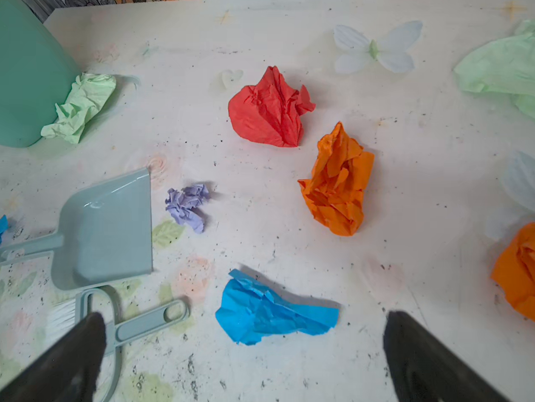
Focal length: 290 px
[request] Based on the image, should the gripper go right or left to line up with the lilac scrap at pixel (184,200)?
[reply] left
[request] Left or right: which way does the dustpan travel to reach the lilac scrap in this shot?
[reply] right
